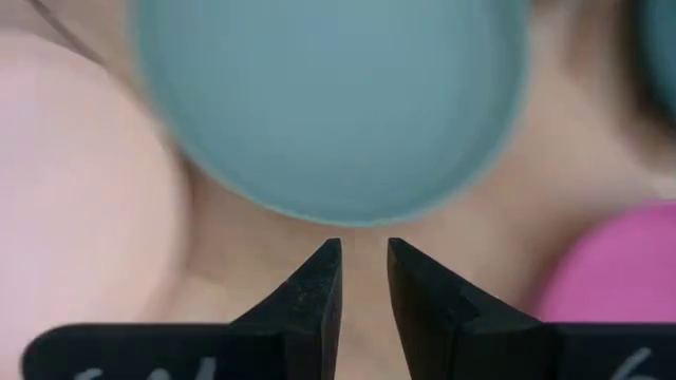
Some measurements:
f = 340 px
Getting the TCP in line with the blue plate at 658,25 takes 235 mm right and 83 mm up.
Measured along the approach axis, the fingertips are short of the blue plate at 658,25 by 194 mm.
